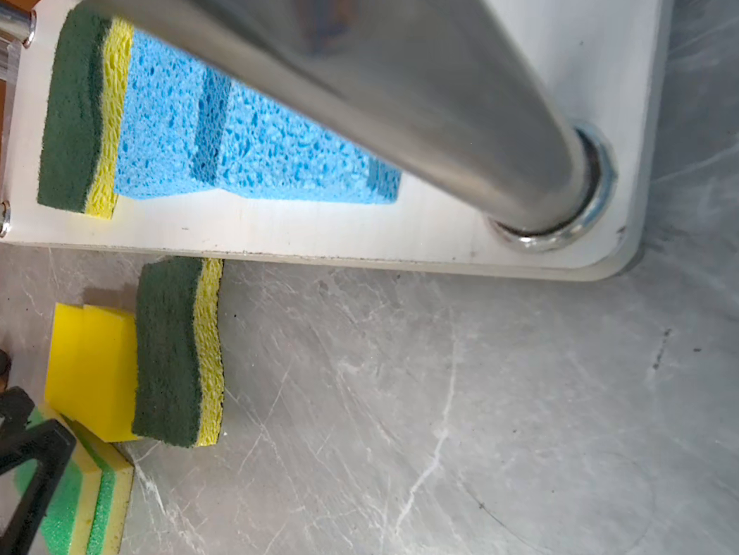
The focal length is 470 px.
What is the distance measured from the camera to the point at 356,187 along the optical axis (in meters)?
0.142

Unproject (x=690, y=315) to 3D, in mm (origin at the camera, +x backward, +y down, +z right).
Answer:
(-161, 12, 100)

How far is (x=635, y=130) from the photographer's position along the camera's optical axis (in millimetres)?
116

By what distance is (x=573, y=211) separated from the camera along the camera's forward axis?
0.388 feet

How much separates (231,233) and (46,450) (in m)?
0.112

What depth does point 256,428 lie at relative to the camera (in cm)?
26.7

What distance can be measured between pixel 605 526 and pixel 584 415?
34 millimetres

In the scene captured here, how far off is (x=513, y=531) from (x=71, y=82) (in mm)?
307

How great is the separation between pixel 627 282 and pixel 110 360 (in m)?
0.318

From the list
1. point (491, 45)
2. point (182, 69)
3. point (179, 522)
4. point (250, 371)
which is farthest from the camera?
point (179, 522)

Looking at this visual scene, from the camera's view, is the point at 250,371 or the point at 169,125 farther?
the point at 250,371

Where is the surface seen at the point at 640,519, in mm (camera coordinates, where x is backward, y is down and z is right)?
(-159, 74, 86)

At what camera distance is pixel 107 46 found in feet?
0.852

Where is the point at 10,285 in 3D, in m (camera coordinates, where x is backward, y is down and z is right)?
(-0.563, 0.009, -0.460)

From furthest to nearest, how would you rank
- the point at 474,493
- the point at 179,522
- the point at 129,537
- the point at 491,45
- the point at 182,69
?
the point at 129,537
the point at 179,522
the point at 182,69
the point at 474,493
the point at 491,45

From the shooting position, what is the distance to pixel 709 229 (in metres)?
0.162

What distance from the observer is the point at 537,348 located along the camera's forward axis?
18.5 cm

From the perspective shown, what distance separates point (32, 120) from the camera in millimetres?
380

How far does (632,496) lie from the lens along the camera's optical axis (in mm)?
161

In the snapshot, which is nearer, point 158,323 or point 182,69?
point 182,69

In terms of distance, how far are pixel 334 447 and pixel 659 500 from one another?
0.134 meters

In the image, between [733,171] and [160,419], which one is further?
[160,419]
